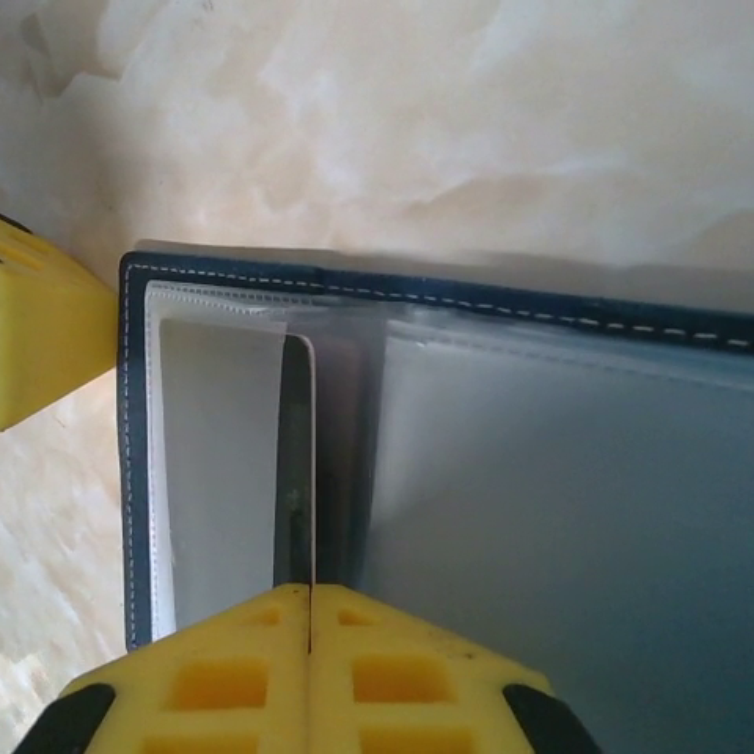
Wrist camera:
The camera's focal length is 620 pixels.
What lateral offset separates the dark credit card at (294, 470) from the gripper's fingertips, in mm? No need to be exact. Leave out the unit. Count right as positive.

-3

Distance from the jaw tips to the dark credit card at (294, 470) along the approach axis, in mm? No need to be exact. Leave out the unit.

22

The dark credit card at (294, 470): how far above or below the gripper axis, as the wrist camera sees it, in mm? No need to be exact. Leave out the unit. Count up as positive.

+12

